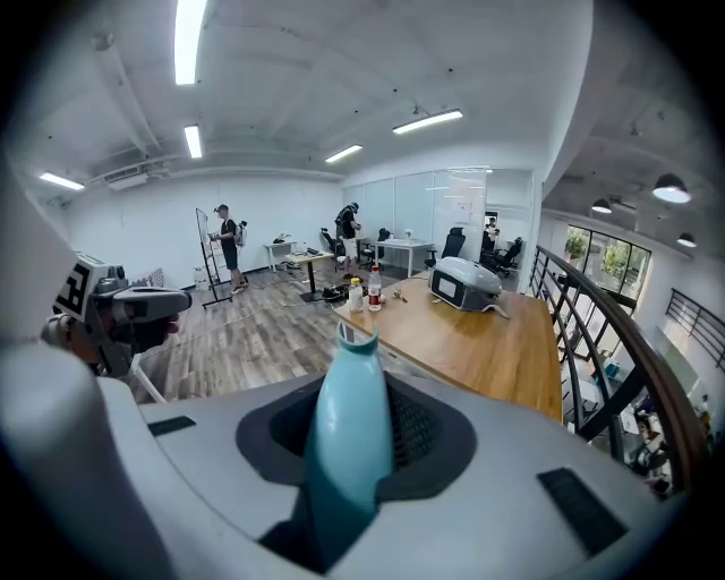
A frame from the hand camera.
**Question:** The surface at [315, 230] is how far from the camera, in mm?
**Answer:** 5390 mm

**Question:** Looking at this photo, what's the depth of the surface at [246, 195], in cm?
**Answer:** 379.7 cm

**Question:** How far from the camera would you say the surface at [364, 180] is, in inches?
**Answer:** 185.9 in

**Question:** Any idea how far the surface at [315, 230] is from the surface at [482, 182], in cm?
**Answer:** 476.6 cm

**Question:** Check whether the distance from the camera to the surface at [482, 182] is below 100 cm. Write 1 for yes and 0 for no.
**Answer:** 0

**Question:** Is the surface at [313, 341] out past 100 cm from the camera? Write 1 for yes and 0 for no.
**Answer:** 1

